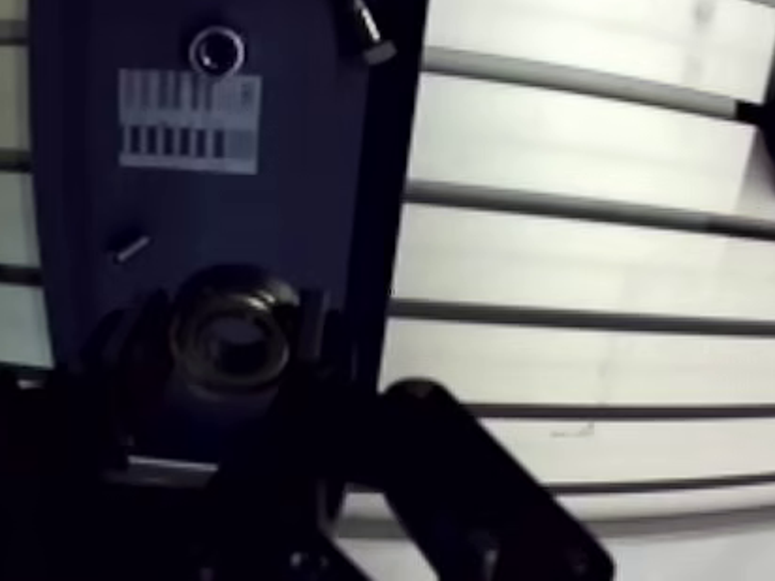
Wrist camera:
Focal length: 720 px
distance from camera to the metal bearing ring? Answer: Approximately 17.9 cm
